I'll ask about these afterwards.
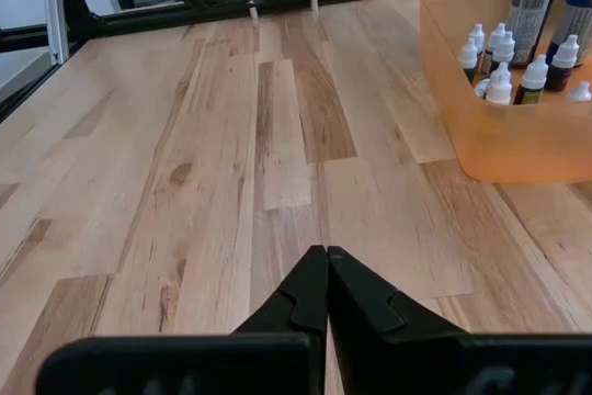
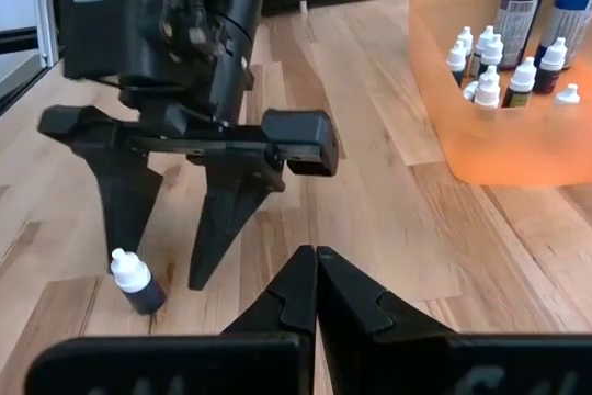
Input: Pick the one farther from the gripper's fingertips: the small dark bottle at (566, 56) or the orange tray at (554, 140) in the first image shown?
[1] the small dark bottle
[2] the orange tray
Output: [1]
